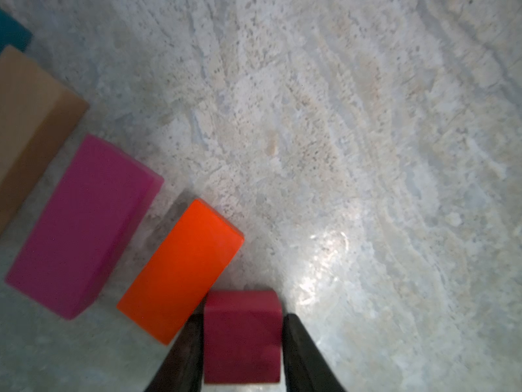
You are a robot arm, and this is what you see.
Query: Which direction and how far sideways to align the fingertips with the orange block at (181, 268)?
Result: Around 22 mm left.
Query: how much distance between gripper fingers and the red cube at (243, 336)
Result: 14 mm in a straight line.
